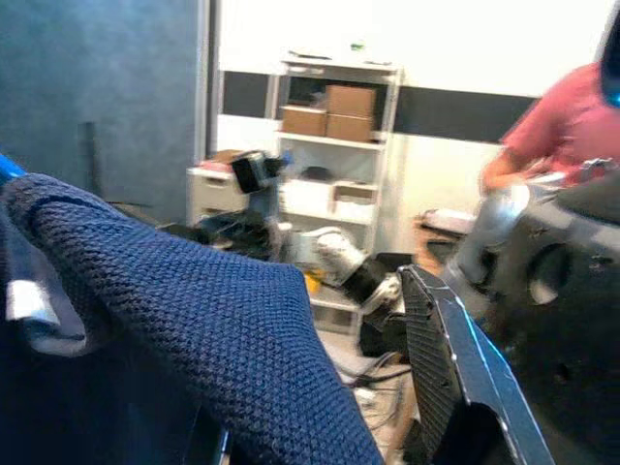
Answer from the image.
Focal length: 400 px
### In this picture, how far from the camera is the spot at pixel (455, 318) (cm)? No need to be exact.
Looks like 8 cm.

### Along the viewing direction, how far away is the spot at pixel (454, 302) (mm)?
86 mm from the camera.

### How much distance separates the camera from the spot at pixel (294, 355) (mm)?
I'd estimate 74 mm.

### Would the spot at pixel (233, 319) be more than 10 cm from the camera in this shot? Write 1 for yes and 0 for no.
0

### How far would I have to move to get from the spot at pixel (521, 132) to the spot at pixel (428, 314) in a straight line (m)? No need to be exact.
Just about 1.07 m.

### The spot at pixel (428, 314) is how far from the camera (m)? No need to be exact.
Around 0.09 m.

